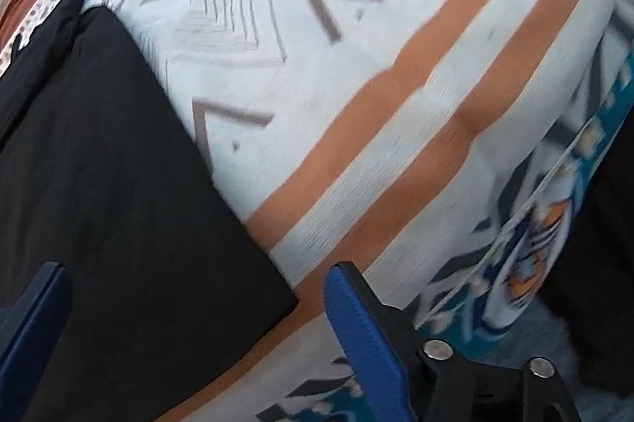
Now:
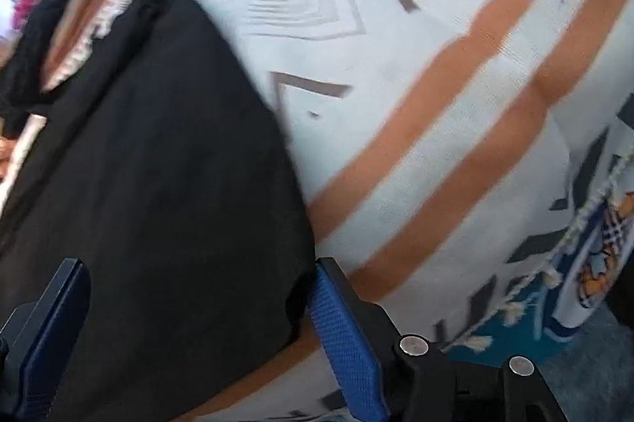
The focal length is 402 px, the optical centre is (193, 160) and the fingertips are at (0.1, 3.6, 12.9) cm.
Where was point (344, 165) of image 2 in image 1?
[267, 198]
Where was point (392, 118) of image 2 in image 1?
[314, 152]
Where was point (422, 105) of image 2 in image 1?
[344, 139]
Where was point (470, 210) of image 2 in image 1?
[393, 238]
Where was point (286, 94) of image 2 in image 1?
[206, 122]
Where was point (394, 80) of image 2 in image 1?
[316, 112]
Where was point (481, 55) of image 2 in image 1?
[405, 88]
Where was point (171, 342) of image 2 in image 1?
[100, 379]
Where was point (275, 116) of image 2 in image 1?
[197, 146]
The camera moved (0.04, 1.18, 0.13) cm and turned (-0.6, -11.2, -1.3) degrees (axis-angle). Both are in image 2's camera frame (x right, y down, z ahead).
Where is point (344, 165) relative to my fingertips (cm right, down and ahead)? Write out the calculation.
In image 1: (267, 198)
Lens distortion: small
Corrected for the turn = (267, 198) rotated by (0.6, 11.2, 1.3) degrees = (351, 199)
Disparity in y = 199 - 165 = 34 px
Pixels from centre = 199 - 160 = 39 px
Depth = (focal length * move down - pixels from centre * move ahead) / disparity = (402 * 1.18 - 39 * 0.13) / 34 = (474.36 - 5.07) / 34 = 469.29 / 34 = 13.8 cm
Right of the camera ~ 5.4 cm
Down from the camera ~ 0.2 cm
From the fingertips = (right, down, depth) - fingertips = (5.4, 0.2, 13.8) - (0.1, 3.6, 12.9) = (5.3, -3.4, 0.9) cm
Between the fingers? no
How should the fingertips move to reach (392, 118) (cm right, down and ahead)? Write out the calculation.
In image 1: (314, 152)
Lens distortion: too large to triangulate
Depth by eye ~ 13.4 cm
Right of the camera ~ 7.3 cm
Down from the camera ~ -1.5 cm
From the fingertips = (right, down, depth) - fingertips = (7.3, -1.5, 13.4) - (0.1, 3.6, 12.9) = (7.2, -5.1, 0.5) cm
Between the fingers? no
